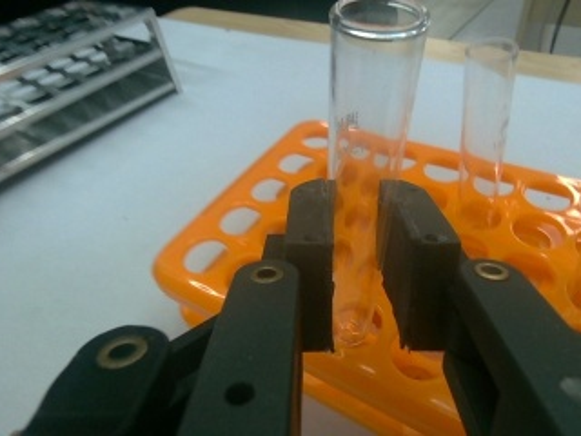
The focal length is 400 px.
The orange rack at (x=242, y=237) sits 166 mm from the camera.
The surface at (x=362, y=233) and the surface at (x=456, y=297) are 24 mm apart.
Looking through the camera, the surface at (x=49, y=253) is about 250 mm away.
